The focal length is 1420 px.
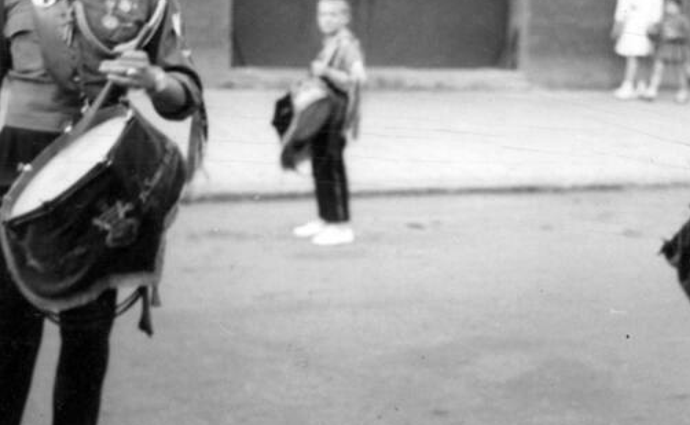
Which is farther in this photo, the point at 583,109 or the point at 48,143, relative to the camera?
the point at 583,109

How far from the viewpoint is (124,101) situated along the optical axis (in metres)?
3.87

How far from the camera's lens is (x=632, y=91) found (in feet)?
47.3

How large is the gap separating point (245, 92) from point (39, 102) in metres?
9.13

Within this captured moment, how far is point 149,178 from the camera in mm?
3780

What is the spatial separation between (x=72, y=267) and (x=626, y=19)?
1165 cm

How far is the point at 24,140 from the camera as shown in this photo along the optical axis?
389cm

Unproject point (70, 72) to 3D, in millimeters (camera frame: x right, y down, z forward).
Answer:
(-732, -375, 3828)

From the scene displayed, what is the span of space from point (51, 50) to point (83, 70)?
0.10m

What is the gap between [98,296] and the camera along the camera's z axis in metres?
3.87

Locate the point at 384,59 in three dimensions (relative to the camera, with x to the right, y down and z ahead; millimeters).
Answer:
(385, -1499, 13919)

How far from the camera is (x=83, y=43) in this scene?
3815 mm

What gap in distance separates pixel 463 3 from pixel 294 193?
6.07 meters

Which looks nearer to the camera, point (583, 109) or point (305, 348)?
point (305, 348)

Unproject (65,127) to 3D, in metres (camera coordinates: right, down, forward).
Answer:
(-0.76, -0.23, 3.88)

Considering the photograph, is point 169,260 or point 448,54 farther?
point 448,54

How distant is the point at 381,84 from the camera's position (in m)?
13.5

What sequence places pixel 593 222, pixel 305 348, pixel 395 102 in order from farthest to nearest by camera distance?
pixel 395 102 → pixel 593 222 → pixel 305 348

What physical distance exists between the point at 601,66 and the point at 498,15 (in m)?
1.27

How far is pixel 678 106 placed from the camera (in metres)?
12.7

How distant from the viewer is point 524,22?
14796mm

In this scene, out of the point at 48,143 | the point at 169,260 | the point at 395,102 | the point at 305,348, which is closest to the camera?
the point at 48,143

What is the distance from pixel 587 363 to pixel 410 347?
74 centimetres
